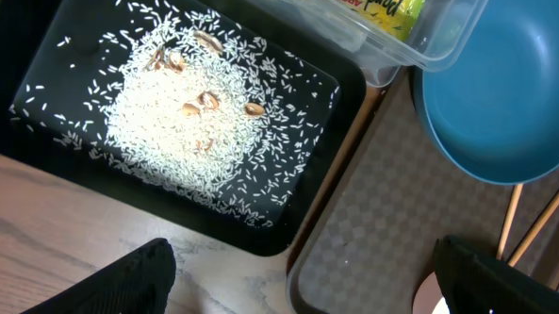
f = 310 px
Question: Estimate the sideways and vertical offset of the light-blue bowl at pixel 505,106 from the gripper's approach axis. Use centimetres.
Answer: Move 22.8 cm to the right and 3.8 cm down.

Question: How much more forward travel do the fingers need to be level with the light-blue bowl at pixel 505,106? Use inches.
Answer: Around 10.0 in forward.

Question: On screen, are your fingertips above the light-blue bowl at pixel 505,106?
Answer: No.

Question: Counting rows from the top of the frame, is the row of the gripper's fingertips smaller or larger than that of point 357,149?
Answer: The row number is larger for the gripper's fingertips.

